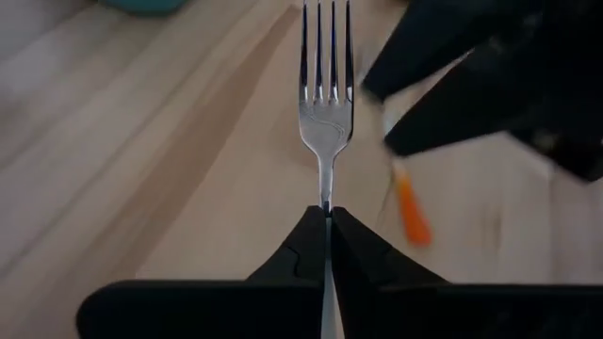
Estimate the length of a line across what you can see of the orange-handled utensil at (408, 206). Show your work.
Actual size: about 6.2 cm
Opposite edges: (394, 163), (422, 247)
Apparent size = sqrt((422 - 394)^2 + (247 - 163)^2) = 89 px
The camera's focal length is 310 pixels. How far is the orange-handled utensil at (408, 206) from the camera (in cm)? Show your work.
Distance from the camera = focal length * actual size / apparent size = 310 * 6.2 / 89 = 21.6 cm
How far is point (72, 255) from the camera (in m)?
0.148
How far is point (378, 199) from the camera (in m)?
0.208
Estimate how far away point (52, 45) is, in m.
0.196
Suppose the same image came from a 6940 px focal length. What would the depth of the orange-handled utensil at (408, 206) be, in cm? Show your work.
Distance from the camera = focal length * actual size / apparent size = 6940 * 6.2 / 89 = 483.5 cm
